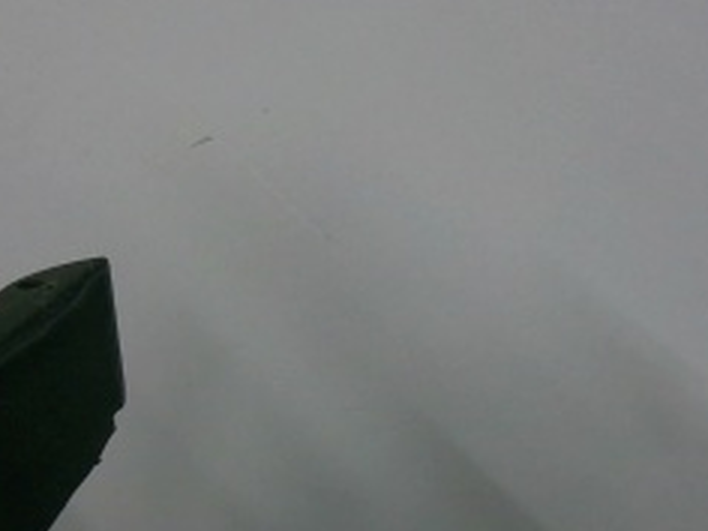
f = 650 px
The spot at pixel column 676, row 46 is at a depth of 20cm.
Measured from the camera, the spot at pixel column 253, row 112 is 17cm away.
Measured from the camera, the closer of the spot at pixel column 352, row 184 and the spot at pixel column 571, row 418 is the spot at pixel column 571, row 418.
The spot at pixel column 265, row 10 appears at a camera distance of 19cm.
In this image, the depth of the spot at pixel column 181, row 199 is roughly 16cm.
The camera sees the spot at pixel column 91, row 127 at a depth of 17cm.
